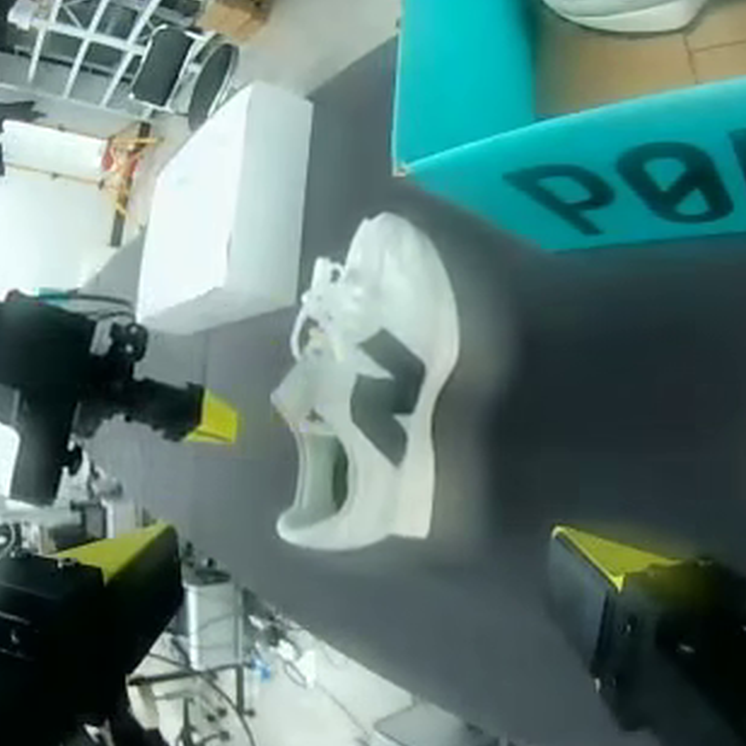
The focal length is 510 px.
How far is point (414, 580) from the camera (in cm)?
42.6
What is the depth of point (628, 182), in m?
0.22
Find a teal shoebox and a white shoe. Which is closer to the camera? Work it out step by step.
Teal shoebox: at (653, 182), depth ≈ 21.6 cm
White shoe: at (377, 334), depth ≈ 40.0 cm
Comparison: 21.6 < 40.0
Closer to the camera: teal shoebox
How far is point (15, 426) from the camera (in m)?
0.23
